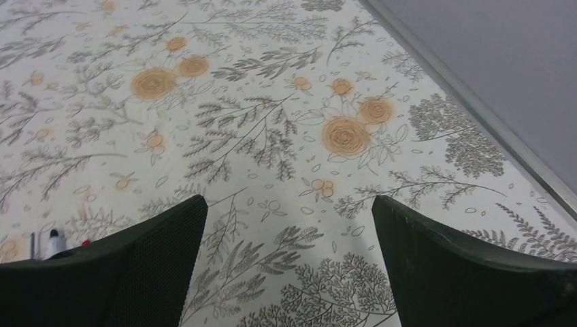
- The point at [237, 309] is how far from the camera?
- Along the camera's viewing axis, the point at [237, 309] is 18.1 centimetres out.
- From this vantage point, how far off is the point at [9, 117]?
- The point at [9, 117] appears at a camera distance of 24.7 centimetres.
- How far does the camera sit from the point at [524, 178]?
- Seen from the camera, the point at [524, 178] lies at a depth of 23.1 centimetres.
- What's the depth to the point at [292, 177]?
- The z-distance from the camera to the point at [292, 177] is 22.6 centimetres.
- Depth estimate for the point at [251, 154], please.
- The point at [251, 154] has a depth from the camera of 23.5 centimetres.
